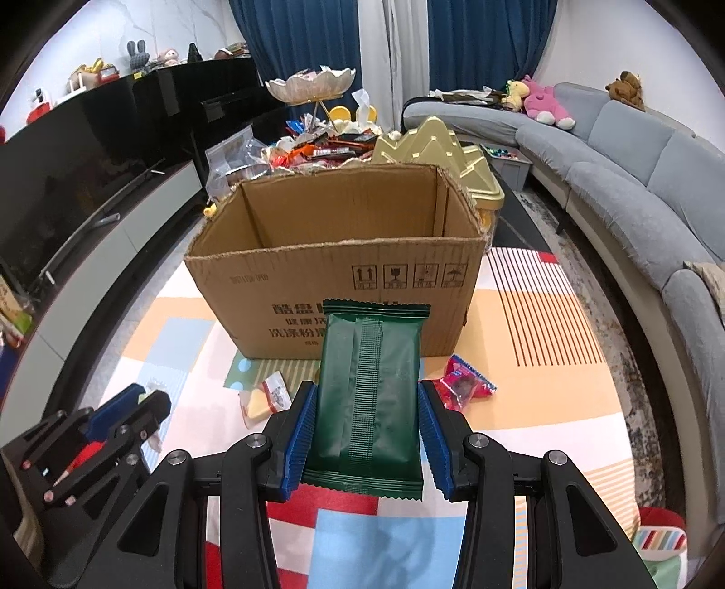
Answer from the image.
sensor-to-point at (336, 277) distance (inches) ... 7.7
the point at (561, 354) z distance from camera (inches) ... 10.7
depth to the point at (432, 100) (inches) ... 62.0
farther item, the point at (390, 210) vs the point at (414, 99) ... point at (414, 99)
